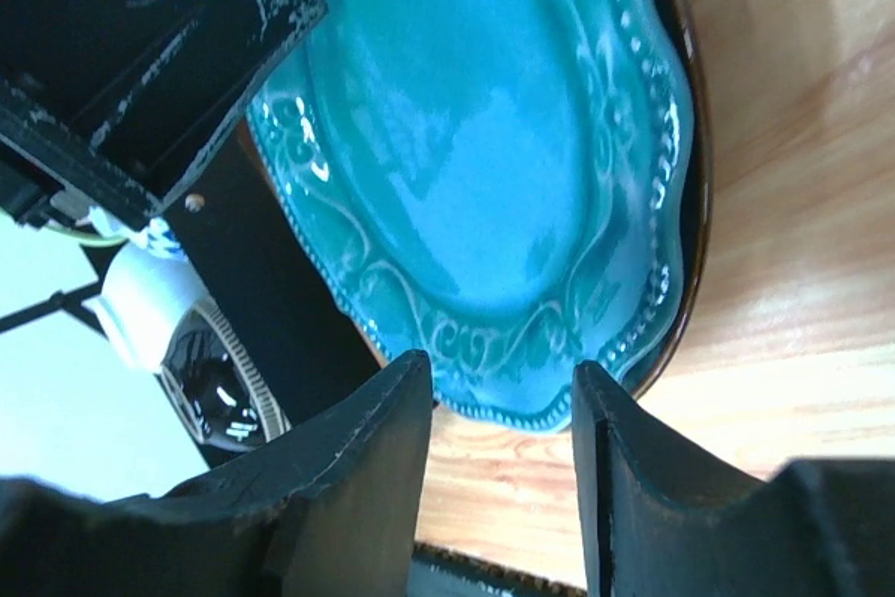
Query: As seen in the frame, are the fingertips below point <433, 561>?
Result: no
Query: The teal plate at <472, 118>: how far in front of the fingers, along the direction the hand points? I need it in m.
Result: 0.076
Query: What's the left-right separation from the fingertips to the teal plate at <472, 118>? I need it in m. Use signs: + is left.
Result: +0.010
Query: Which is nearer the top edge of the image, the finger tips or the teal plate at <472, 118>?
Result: the teal plate at <472, 118>
